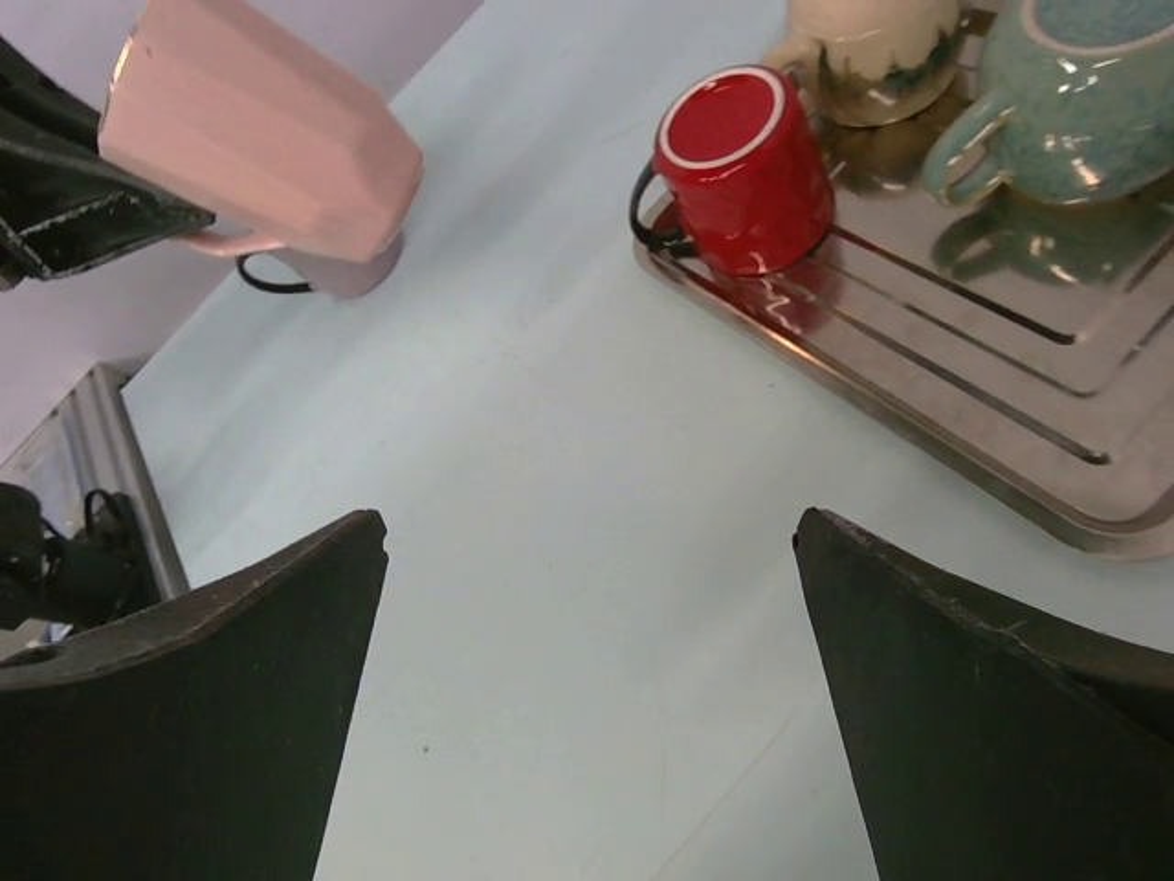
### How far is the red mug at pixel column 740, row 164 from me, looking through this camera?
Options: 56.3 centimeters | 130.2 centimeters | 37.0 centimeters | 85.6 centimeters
37.0 centimeters

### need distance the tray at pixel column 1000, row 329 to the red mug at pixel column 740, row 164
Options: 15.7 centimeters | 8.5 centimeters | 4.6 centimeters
15.7 centimeters

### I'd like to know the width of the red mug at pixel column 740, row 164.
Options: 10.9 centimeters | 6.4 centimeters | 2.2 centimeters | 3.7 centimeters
10.9 centimeters

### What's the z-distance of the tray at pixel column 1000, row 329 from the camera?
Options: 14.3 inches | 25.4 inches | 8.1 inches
14.3 inches

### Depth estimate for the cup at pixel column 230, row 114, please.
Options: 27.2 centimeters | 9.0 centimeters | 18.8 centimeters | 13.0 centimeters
27.2 centimeters

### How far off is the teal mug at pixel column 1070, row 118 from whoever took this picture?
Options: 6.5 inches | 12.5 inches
12.5 inches

